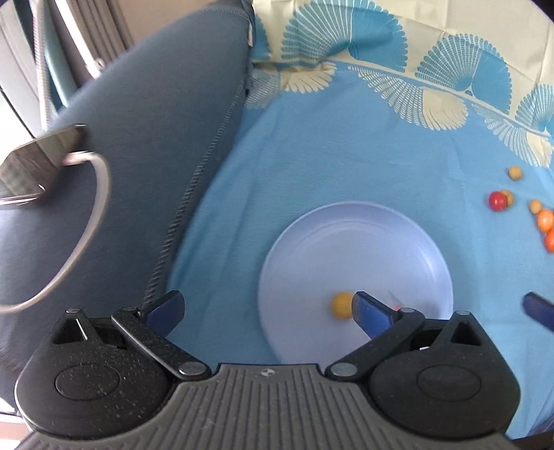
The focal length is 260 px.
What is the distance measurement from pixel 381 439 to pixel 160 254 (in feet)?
0.79

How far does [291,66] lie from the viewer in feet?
1.41

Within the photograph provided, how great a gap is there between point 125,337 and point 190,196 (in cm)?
22.8

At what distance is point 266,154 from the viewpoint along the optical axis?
0.34 m

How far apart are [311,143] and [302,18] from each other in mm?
268

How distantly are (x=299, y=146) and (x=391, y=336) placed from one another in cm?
31.3

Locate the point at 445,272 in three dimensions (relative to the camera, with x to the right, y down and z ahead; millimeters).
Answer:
(184, 43, 223)

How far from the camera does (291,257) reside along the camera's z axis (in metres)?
0.26

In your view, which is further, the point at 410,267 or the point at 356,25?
the point at 356,25

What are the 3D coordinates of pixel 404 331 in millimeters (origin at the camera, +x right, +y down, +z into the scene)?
(47, 35, 77)

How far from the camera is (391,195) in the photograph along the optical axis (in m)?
0.30

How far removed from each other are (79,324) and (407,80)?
0.58 metres

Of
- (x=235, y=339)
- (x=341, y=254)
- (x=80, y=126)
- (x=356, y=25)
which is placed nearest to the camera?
(x=80, y=126)

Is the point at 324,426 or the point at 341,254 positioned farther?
the point at 341,254

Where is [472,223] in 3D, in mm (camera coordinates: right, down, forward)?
(275, -10, 272)

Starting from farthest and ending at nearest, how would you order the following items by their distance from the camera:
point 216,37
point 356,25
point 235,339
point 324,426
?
1. point 356,25
2. point 216,37
3. point 235,339
4. point 324,426

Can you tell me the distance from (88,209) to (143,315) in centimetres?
10.8

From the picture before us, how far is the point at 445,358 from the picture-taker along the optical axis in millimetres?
55

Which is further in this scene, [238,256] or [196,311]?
[238,256]

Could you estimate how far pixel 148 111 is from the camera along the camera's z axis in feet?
0.71

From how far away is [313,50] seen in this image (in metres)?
0.40

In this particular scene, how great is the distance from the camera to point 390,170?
12.56 inches

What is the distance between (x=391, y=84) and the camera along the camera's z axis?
386 millimetres
